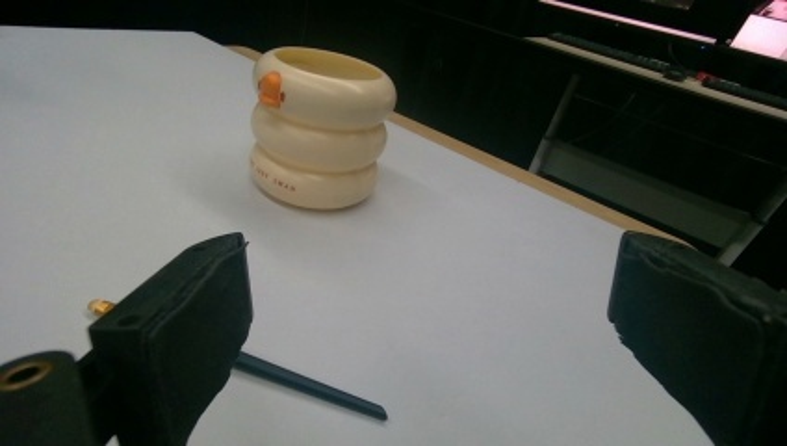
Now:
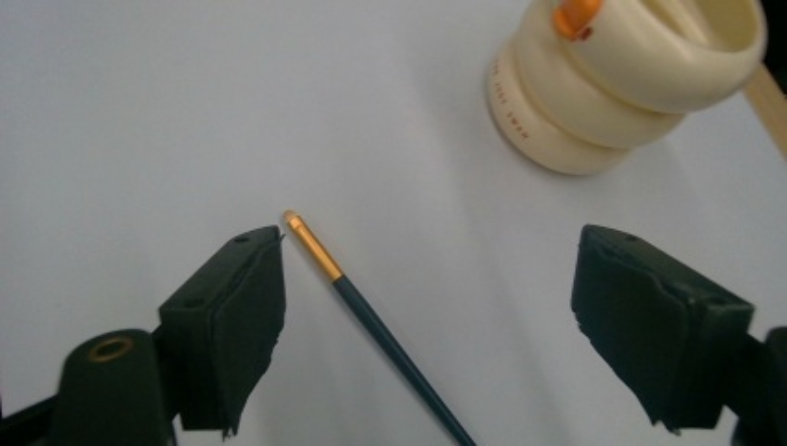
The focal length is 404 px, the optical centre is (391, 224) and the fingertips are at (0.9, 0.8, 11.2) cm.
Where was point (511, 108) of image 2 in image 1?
[274, 176]
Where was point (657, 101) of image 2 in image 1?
[361, 120]
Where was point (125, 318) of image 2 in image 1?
out of view
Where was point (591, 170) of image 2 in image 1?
[355, 195]
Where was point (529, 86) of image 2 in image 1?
[278, 154]
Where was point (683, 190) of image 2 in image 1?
[438, 196]
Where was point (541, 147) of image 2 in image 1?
[309, 193]
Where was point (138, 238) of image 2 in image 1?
out of view
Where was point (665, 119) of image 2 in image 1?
[376, 134]
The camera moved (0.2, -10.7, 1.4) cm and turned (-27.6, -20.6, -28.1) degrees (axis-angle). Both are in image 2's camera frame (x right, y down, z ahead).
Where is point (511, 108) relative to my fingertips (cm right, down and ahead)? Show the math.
In image 1: (274, 176)
Lens distortion: small
Corrected for the turn = (274, 176) rotated by (27.6, 20.6, 28.1) degrees = (509, -66)
Disparity in y = -66 - 108 = -174 px
Pixels from centre = -66 - 224 = -290 px
Depth = (focal length * move down - pixels from centre * move ahead) / disparity = (404 * (-10.7) - (-290) * 1.4) / (-174) = (-4322.8 - (-406)) / (-174) = -3916.8 / (-174) = 22.5 cm
Right of the camera = (x - centre x) * depth / focal length = (511 - 391) * 22.5 / 404 = 6.7 cm
Down from the camera = (y - centre y) * depth / focal length = (108 - 224) * 22.5 / 404 = -6.5 cm
From the fingertips = (right, down, depth) - fingertips = (6.7, -6.5, 22.5) - (0.9, 0.8, 11.2) = (5.8, -7.3, 11.3) cm
Between the fingers? no
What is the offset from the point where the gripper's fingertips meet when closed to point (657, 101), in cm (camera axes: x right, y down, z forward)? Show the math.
In image 1: (361, 120)
Lens distortion: small
Corrected for the turn = (361, 120) rotated by (27.6, 20.6, 28.1) degrees = (657, -111)
Disparity in y = -111 - 101 = -212 px
Pixels from centre = -111 - 224 = -335 px
Depth = (focal length * move down - pixels from centre * move ahead) / disparity = (404 * (-10.7) - (-335) * 1.4) / (-212) = (-4322.8 - (-469)) / (-212) = -3853.8 / (-212) = 18.2 cm
Right of the camera = (x - centre x) * depth / focal length = (657 - 391) * 18.2 / 404 = 12.0 cm
Down from the camera = (y - centre y) * depth / focal length = (101 - 224) * 18.2 / 404 = -5.5 cm
From the fingertips = (right, down, depth) - fingertips = (12.0, -5.5, 18.2) - (0.9, 0.8, 11.2) = (11.1, -6.3, 7.0) cm
Between the fingers? no
